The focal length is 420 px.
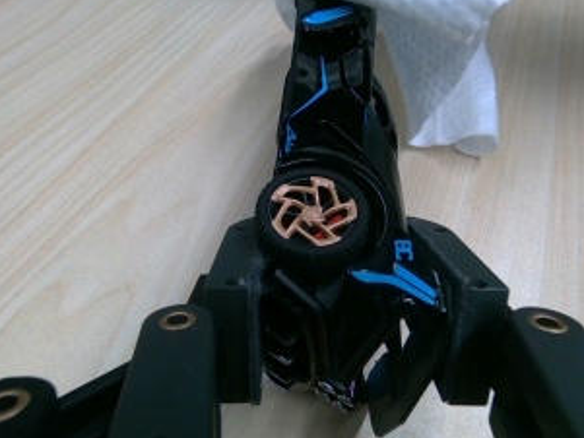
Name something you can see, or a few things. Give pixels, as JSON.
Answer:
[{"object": "toy car", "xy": [328, 196]}]

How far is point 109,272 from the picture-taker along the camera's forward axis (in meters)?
0.144

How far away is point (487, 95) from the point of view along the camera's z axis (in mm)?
184

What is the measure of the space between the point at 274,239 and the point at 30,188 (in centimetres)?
12.8

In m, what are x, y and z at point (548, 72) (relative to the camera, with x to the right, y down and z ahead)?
(0.138, -0.079, 0.224)

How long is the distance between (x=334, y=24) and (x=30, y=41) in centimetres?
17.8

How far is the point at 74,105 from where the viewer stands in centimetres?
19.1

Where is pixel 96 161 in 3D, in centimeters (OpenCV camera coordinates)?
(-7.9, -2.3, 17.2)

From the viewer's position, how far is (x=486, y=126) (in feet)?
0.581

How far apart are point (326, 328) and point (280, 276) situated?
1.3 centimetres

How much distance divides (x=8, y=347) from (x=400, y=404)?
0.117 meters

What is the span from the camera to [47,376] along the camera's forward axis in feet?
0.403

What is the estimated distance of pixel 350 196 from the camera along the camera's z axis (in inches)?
3.41

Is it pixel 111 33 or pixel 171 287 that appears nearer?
pixel 171 287

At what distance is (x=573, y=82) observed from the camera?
0.725 feet

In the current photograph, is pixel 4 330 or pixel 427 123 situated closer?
pixel 4 330

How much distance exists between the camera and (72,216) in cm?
15.6

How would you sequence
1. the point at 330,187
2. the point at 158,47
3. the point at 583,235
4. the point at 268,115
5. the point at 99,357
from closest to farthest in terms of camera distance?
the point at 330,187, the point at 99,357, the point at 583,235, the point at 268,115, the point at 158,47
